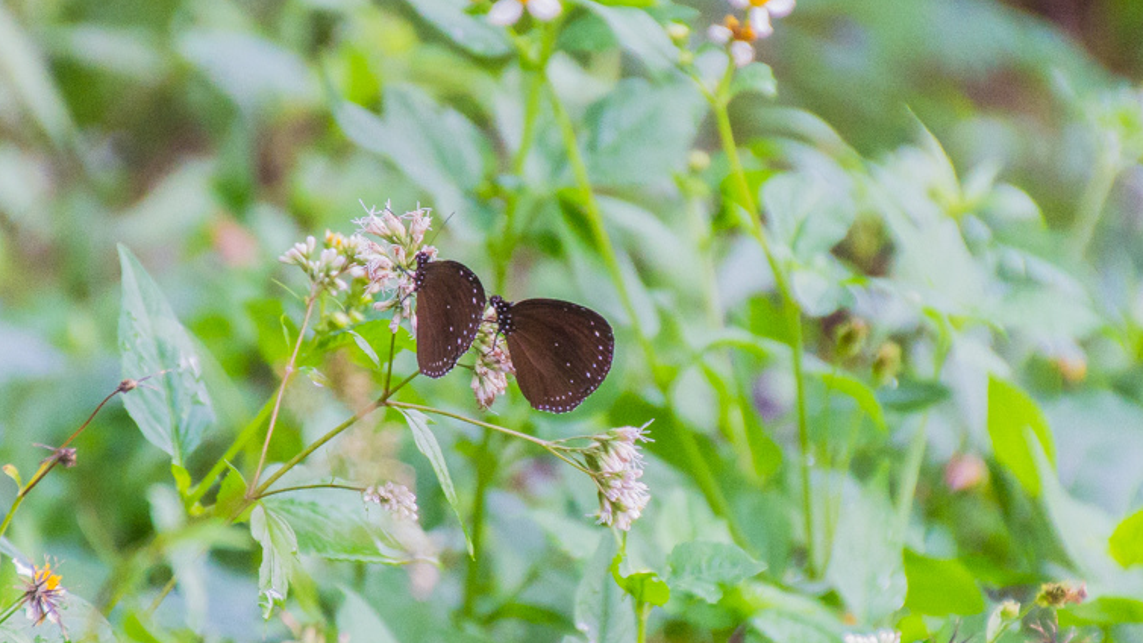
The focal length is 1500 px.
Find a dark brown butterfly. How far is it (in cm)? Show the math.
Pixel: (446, 313)
Edges: (441, 375), (447, 260)
Size in the image = sqrt((447 - 441)**2 + (375 - 260)**2) = 115 px
Actual size ~ 4.2 cm
Depth = focal length * actual size / size in the image = 1500 * 4.2 / 115 = 54.8 cm
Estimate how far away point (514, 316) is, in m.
0.578
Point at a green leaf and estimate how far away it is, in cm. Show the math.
Pixel: (159, 366)
Edges: (125, 246), (187, 464)
Size in the image = sqrt((187 - 125)**2 + (464 - 246)**2) = 227 px
Actual size ~ 8.8 cm
Depth = focal length * actual size / size in the image = 1500 * 8.8 / 227 = 58.1 cm
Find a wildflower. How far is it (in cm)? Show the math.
Pixel: (391, 257)
Edges: (390, 328), (391, 207)
Size in the image = sqrt((391 - 390)**2 + (328 - 207)**2) = 121 px
Actual size ~ 4.5 cm
Depth = focal length * actual size / size in the image = 1500 * 4.5 / 121 = 55.8 cm
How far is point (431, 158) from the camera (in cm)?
77.1
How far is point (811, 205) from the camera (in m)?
0.729
